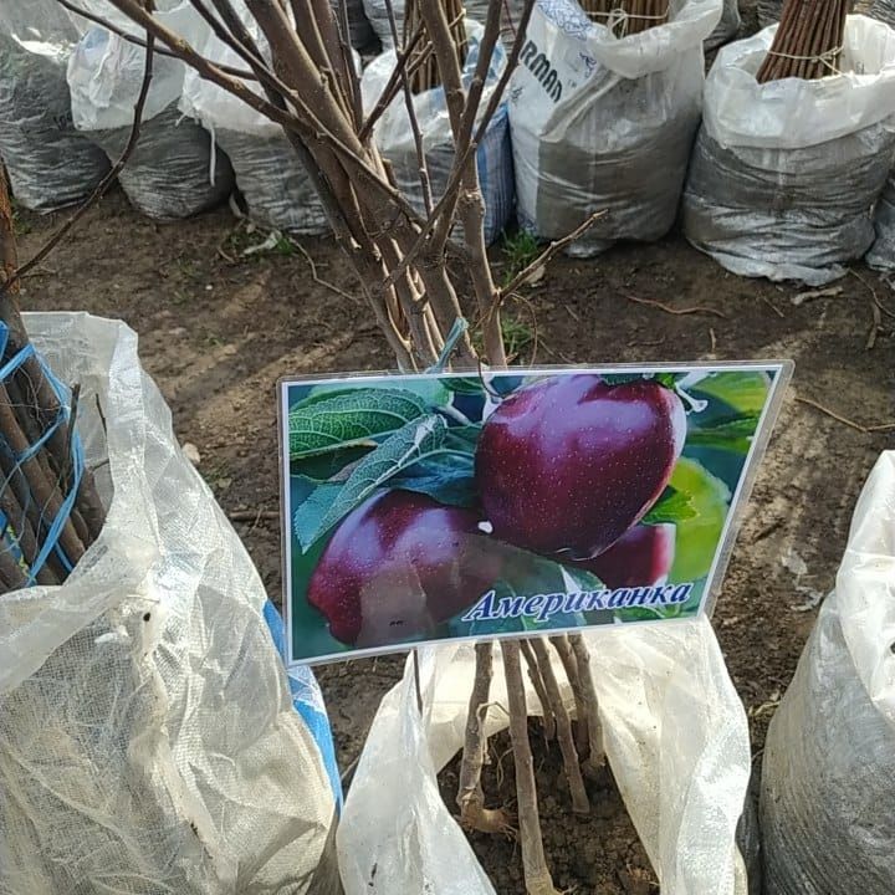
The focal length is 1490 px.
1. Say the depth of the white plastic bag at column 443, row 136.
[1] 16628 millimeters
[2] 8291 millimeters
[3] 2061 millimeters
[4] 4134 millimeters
[3]
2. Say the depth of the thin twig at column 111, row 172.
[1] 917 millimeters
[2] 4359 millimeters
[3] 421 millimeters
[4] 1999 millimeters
[1]
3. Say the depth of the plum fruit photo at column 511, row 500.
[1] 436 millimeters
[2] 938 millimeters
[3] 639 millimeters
[2]
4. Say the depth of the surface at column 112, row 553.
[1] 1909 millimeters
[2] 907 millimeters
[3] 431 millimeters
[2]
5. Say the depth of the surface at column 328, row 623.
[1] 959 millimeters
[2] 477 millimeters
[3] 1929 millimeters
[1]
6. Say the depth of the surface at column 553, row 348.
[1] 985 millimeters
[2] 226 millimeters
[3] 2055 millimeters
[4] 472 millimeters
[3]
